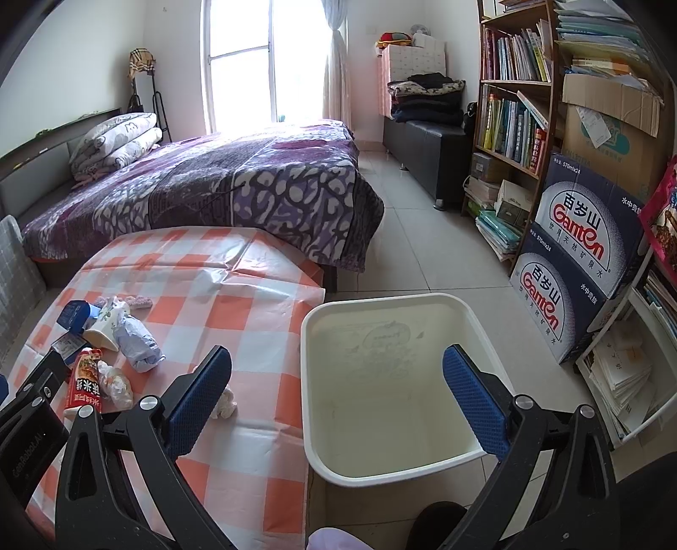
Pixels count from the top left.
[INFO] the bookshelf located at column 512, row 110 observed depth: 66 cm
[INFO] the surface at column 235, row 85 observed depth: 196 cm
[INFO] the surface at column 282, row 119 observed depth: 227 cm
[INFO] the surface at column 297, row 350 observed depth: 28 cm
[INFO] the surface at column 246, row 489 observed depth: 16 cm
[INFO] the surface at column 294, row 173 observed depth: 54 cm
